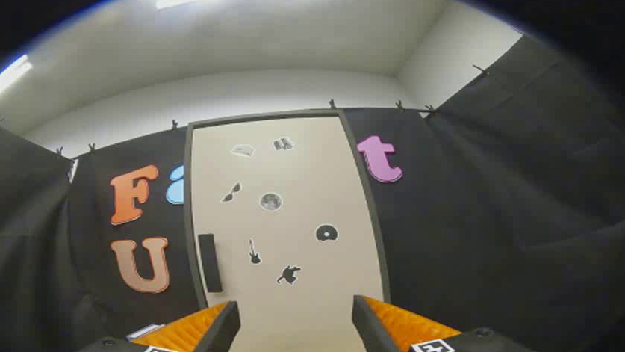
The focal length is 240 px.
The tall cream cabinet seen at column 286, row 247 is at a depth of 18.0 inches.
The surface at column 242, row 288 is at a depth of 16.2 inches.
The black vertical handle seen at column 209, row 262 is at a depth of 16.2 inches.
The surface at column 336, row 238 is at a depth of 18.8 inches.
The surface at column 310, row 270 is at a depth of 17.4 inches.
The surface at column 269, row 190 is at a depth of 19.8 inches.
